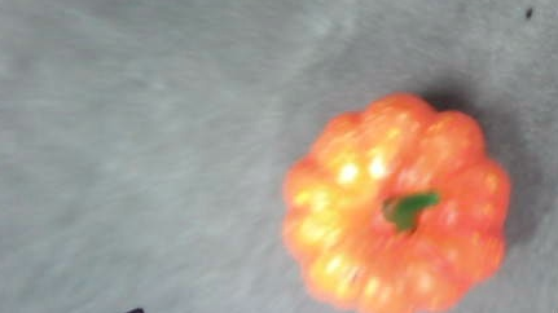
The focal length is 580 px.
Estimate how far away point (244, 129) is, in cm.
26.7
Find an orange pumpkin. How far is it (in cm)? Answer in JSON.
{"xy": [398, 195], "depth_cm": 19.8}
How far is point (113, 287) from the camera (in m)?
0.28
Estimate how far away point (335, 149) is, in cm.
20.6
